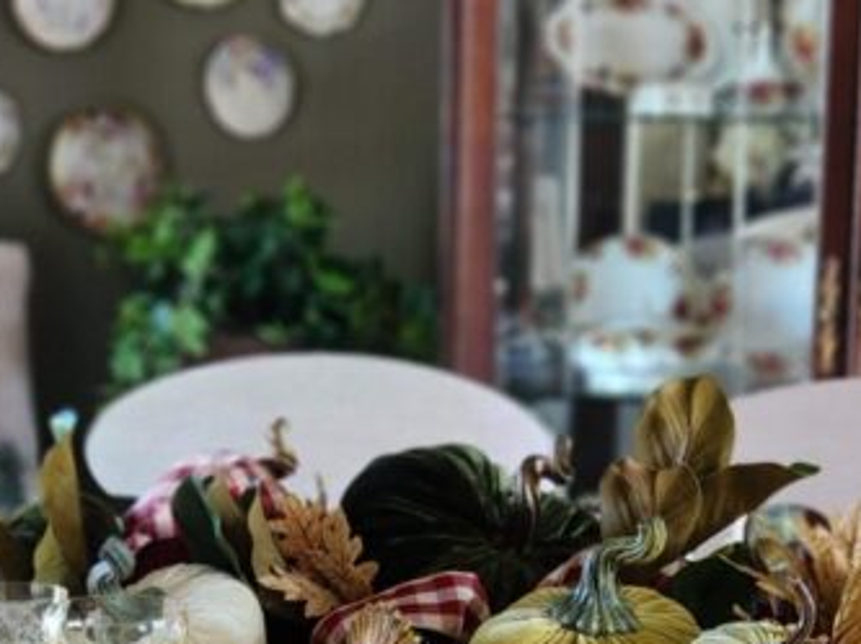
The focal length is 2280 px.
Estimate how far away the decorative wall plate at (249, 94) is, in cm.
353.7
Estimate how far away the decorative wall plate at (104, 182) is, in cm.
366.2
